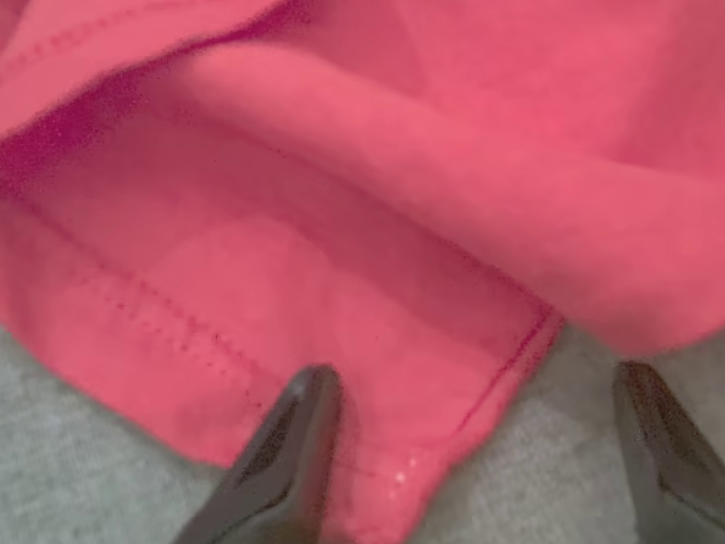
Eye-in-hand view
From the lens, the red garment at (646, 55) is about 11.3 cm away.
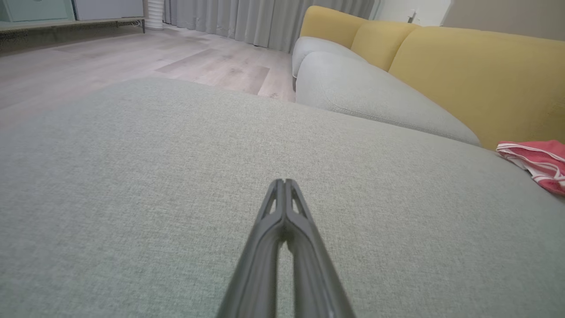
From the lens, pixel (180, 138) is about 23.4 cm away.
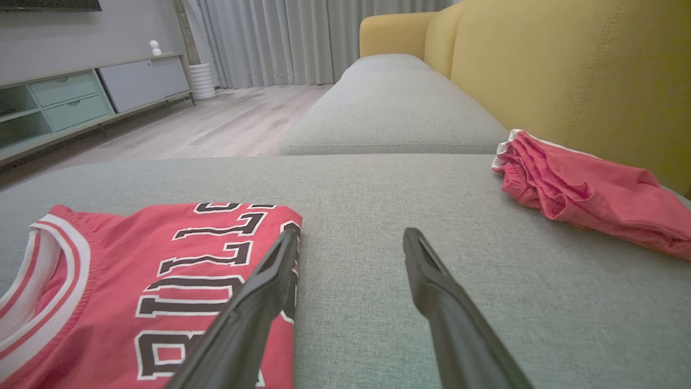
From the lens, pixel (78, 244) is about 19.7 cm away.
